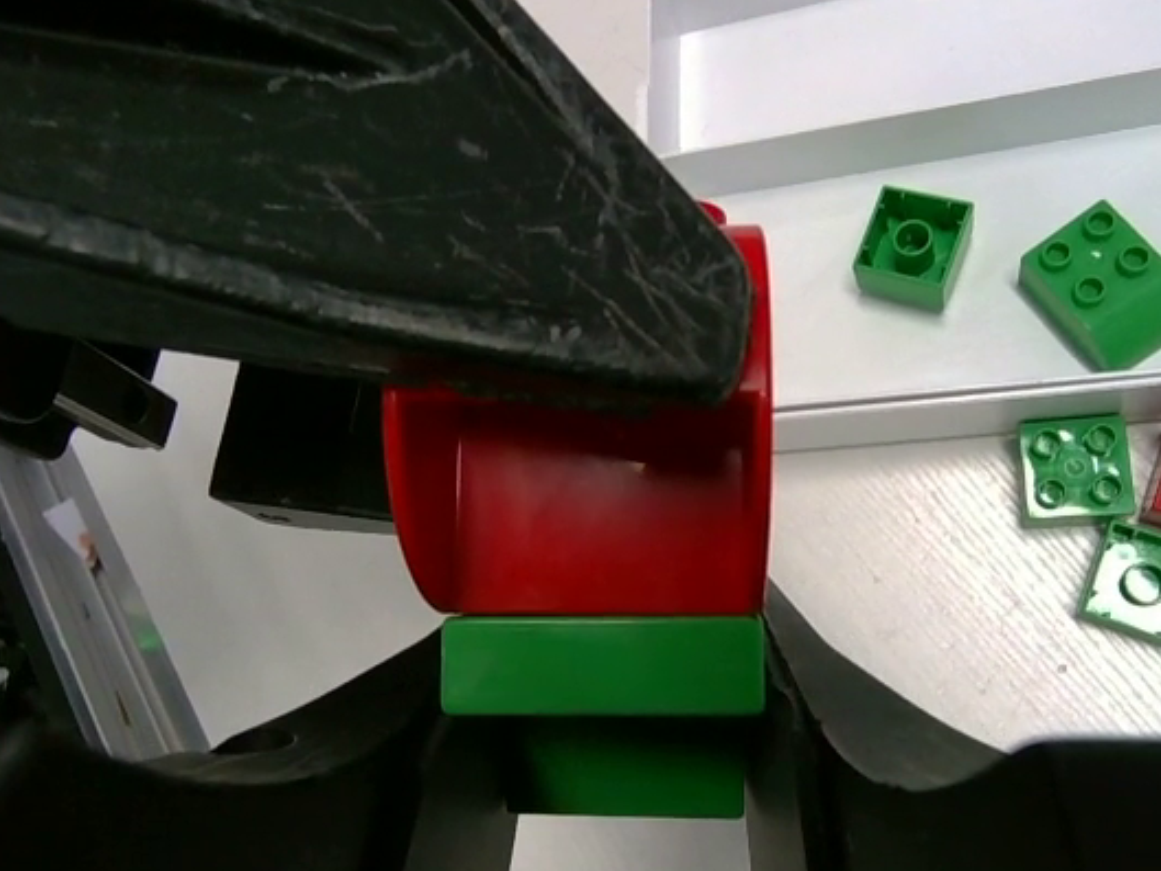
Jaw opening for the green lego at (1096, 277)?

1.9 inches

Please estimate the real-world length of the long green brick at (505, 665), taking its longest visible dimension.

1.3 inches

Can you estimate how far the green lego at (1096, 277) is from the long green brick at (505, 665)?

9.8 inches

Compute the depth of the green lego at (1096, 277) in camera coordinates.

10.5 inches

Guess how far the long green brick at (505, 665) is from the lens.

3.5 inches

